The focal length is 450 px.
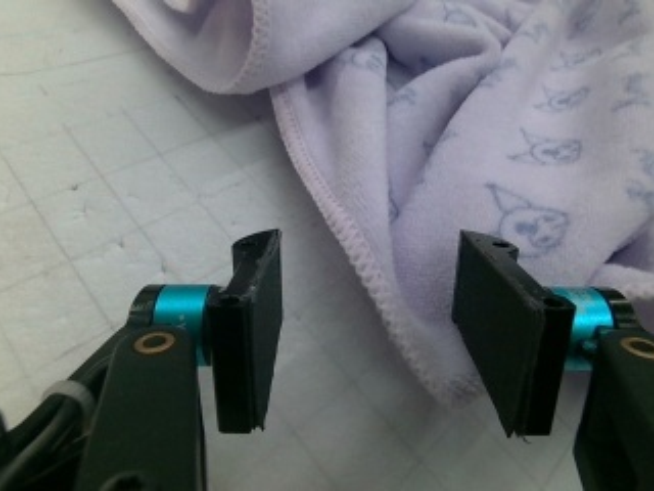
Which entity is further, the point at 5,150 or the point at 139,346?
the point at 5,150

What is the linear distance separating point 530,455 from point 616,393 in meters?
0.06

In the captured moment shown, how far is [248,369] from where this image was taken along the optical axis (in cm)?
7.2

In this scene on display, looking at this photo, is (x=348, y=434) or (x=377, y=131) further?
(x=377, y=131)

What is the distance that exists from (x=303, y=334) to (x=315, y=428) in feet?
0.08

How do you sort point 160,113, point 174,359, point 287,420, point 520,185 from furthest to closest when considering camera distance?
point 160,113
point 520,185
point 287,420
point 174,359

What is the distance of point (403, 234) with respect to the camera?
0.418 ft

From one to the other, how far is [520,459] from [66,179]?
0.15m

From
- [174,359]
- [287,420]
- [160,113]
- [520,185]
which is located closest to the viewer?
[174,359]

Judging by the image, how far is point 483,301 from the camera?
3.51 inches

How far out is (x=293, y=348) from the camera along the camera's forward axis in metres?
0.12

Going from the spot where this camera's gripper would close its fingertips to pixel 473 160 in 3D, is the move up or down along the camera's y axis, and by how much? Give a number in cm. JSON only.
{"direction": "up", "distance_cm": 3.4}

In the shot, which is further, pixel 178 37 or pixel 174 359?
pixel 178 37

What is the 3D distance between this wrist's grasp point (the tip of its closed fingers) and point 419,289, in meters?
0.01

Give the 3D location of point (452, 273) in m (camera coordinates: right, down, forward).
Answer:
(0.033, 0.007, 0.116)

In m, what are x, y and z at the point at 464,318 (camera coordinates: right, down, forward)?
(0.030, 0.016, 0.098)

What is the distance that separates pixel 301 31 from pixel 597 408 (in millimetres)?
130

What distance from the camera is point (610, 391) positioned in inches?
2.53

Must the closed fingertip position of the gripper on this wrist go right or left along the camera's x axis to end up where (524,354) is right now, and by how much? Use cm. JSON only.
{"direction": "right", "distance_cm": 2.3}

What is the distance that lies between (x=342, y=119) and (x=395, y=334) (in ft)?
0.23

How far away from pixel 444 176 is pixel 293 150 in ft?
0.15

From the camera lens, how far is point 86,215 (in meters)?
0.13

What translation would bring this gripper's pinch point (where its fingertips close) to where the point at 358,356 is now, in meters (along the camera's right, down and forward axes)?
(-0.001, 0.023, 0.006)

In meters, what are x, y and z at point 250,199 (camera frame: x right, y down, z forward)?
(-0.025, -0.015, 0.144)

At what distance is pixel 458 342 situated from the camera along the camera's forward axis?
0.344 feet

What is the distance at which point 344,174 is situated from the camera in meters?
0.12

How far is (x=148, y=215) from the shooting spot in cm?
13.2
